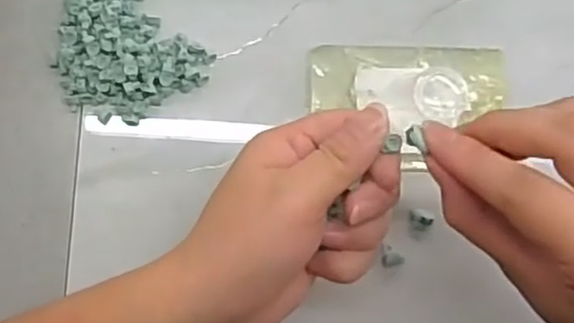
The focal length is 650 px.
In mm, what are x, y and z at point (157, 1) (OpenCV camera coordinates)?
(-76, -94, 372)

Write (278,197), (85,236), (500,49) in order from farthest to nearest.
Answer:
1. (500,49)
2. (85,236)
3. (278,197)

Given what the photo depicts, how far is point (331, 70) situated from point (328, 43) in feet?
0.056

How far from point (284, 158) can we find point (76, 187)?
0.139 m

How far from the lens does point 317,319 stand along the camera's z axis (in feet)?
1.201

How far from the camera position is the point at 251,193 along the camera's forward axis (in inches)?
10.53

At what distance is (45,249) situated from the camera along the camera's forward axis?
0.346m

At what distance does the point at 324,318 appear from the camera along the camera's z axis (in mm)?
367

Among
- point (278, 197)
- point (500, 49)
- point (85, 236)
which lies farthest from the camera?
point (500, 49)

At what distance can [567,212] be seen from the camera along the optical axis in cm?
23.8

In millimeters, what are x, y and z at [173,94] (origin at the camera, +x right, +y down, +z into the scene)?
(-65, -38, 365)

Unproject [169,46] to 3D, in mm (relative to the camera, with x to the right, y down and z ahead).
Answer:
(-67, -66, 364)

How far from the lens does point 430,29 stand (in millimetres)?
393

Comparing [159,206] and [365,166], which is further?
[159,206]

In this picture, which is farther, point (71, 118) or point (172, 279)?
point (71, 118)

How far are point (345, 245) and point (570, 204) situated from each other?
0.090 meters

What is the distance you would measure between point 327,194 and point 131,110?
139 millimetres

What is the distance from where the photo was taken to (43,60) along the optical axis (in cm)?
35.5

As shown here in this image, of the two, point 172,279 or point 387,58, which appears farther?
point 387,58

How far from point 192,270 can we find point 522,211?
0.124m

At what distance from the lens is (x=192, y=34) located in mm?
371

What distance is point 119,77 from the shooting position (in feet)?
1.152

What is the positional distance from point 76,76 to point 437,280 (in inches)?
9.02
